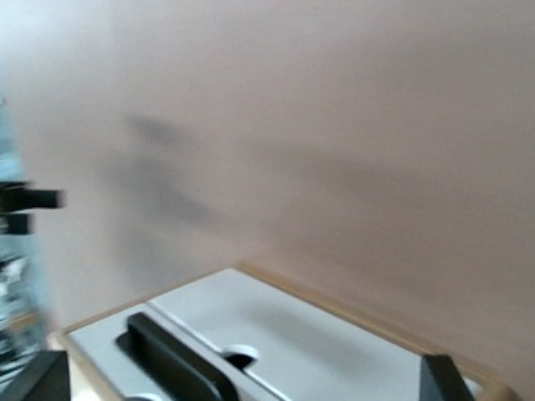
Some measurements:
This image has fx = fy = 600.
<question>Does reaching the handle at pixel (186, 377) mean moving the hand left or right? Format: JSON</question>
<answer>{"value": "left"}</answer>
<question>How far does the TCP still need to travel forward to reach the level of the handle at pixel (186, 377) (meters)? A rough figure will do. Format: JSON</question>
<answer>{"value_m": 0.23}</answer>
